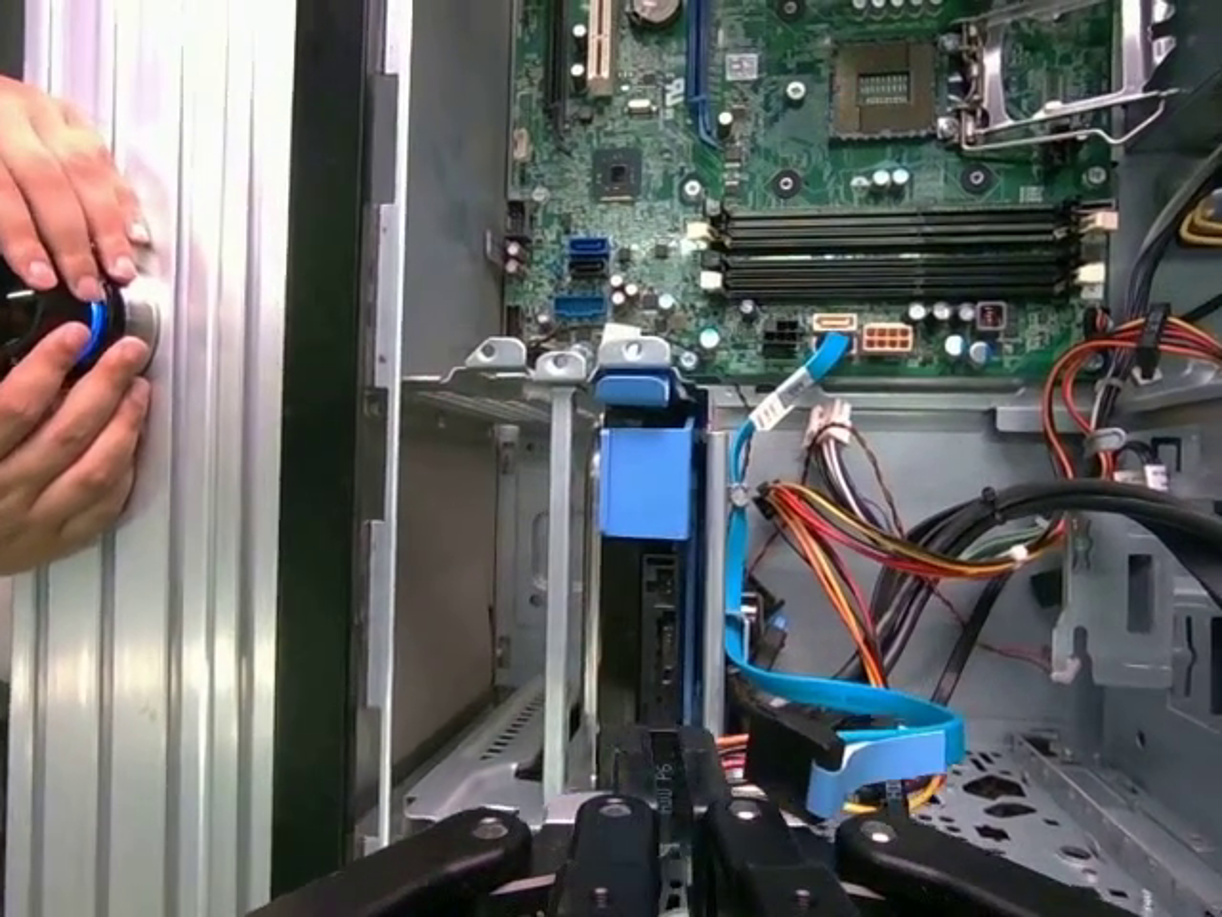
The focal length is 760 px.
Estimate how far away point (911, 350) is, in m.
0.301
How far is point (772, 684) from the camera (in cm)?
22.5
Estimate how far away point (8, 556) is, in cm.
35.9
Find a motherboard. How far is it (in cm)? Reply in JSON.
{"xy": [749, 180], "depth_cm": 31.9}
